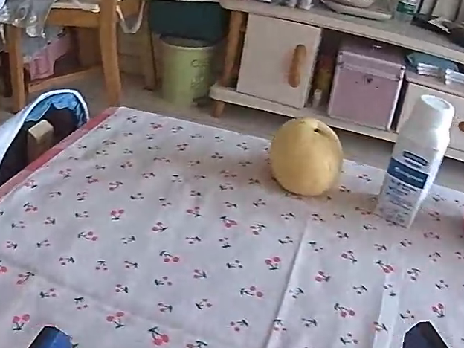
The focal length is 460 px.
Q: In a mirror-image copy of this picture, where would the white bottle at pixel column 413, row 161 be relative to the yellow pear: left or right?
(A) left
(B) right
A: A
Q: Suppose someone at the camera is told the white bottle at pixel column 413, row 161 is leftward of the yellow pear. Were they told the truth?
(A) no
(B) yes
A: A
